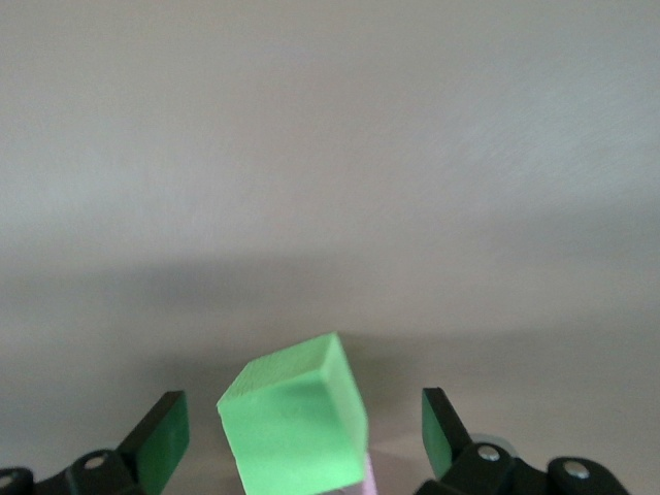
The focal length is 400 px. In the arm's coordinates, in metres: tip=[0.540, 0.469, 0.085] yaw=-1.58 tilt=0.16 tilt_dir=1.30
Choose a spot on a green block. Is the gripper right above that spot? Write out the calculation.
Green block: at (292, 409)
Spot straight below the gripper: (310, 386)
Error right in the image: about -0.008 m
Error up in the image: about -0.011 m
Image right, in the arm's axes = (cos(yaw), sin(yaw)) = (cos(-1.58), sin(-1.58)) = (-0.009, -1.000)
Image up, in the arm's axes = (-sin(yaw), cos(yaw)) = (1.000, -0.009)
Move = error right * image right + error up * image up = -0.008 * (-0.009, -1.000) + (-0.011) * (1.000, -0.009) = (-0.011, 0.008) m
Goal = tip + move = (0.540, 0.469) + (-0.011, 0.008) = (0.529, 0.477) m
Distance to move = sqrt((-0.011)^2 + 0.008^2) = 0.014 m
Lined up (within 0.02 m)? 0.014 < 0.02, so yes
